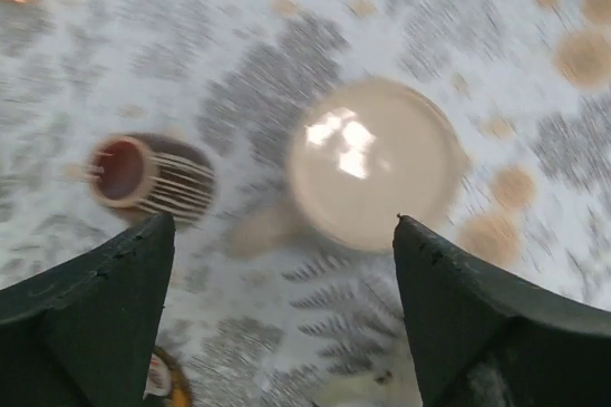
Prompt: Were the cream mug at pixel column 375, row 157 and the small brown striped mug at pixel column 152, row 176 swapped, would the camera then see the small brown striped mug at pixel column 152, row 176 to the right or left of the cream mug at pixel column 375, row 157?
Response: right

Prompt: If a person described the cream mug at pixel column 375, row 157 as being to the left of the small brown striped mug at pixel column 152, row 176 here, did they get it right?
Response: no

